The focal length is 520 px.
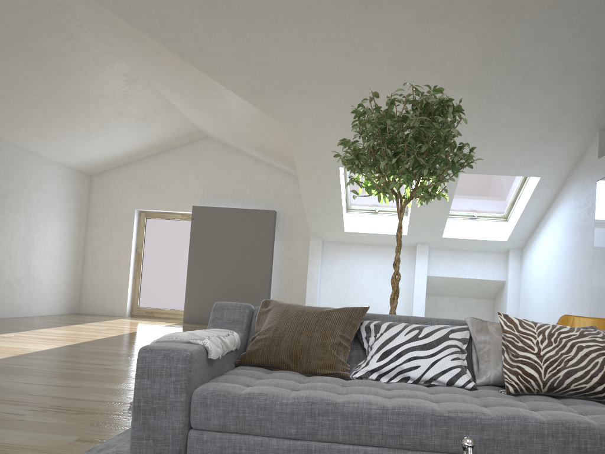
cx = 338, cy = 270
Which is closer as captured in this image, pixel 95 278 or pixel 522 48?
pixel 522 48

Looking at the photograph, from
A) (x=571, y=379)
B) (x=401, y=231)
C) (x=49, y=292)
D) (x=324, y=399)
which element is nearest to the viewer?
(x=324, y=399)

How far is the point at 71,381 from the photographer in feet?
12.5

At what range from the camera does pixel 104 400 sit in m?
3.30

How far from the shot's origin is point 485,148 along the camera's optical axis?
6.53 m

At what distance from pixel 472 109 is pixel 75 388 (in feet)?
15.8

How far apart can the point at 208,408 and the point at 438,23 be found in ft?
14.4

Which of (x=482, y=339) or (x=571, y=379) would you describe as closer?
(x=571, y=379)

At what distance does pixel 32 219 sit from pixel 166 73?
412 centimetres

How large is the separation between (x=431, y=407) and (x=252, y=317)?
1194 mm

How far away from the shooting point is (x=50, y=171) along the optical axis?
30.5 feet

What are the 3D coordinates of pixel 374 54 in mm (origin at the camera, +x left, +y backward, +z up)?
(-367, -5335, 2195)

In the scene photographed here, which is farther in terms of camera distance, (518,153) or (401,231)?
(518,153)

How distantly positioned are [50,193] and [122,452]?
846 centimetres

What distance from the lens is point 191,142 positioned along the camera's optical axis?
34.3 ft

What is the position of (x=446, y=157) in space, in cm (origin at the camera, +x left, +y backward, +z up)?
(-61, -295, 64)

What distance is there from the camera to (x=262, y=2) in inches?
193

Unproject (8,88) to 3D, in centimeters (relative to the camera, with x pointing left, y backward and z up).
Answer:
(433, -687, 238)

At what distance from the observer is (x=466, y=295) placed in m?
9.77

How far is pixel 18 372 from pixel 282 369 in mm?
2750

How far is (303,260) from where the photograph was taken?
10163 mm

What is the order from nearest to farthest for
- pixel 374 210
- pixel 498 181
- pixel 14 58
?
pixel 14 58 → pixel 498 181 → pixel 374 210

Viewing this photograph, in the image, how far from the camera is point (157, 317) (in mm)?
10542
